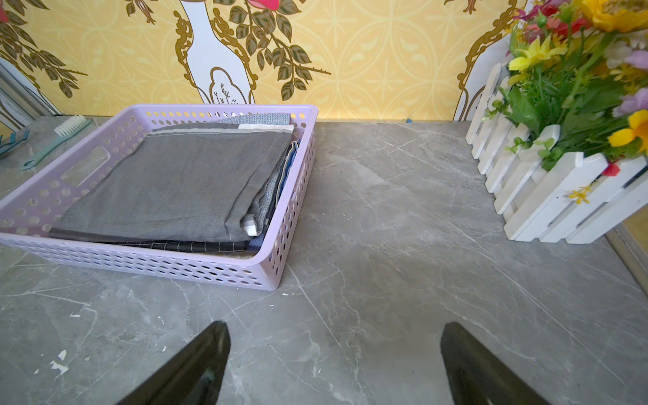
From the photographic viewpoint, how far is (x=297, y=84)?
0.471m

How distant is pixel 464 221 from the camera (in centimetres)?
30.9

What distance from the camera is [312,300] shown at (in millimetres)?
255

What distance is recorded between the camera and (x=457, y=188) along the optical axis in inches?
13.61

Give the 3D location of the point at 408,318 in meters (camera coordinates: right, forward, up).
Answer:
(0.082, 0.239, -0.112)

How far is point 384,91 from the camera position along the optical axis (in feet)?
1.507

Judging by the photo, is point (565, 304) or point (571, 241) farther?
point (571, 241)

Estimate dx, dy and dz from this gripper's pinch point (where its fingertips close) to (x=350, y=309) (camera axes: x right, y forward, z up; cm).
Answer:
(2.1, 15.3, -5.7)

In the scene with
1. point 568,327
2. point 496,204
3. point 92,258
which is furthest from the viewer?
point 496,204

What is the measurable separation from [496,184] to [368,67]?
0.955 feet

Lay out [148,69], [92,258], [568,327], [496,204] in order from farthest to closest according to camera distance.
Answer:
[148,69] > [496,204] > [92,258] > [568,327]

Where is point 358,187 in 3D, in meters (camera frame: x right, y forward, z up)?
(0.045, 0.359, 0.023)

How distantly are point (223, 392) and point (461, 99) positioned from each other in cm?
55.6

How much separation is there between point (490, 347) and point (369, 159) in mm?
283

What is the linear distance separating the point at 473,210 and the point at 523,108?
0.134m

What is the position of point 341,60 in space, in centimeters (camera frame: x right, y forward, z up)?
(2.0, 42.9, 25.2)

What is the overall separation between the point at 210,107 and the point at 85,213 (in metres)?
0.217

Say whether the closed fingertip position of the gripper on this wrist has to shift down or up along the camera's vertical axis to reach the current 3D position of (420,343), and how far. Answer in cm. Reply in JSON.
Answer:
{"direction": "down", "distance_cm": 7.8}

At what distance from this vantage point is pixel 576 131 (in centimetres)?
19.9

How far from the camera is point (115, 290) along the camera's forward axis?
0.276 metres

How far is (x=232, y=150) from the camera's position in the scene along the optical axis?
333 mm

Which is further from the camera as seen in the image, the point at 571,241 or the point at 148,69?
the point at 148,69

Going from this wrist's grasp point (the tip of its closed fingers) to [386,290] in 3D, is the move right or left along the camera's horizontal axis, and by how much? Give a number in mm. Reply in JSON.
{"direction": "right", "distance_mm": 63}

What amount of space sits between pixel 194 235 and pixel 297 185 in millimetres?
129

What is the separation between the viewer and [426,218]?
1.035ft

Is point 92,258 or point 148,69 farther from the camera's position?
point 148,69

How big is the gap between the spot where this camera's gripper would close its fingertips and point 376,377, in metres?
0.157
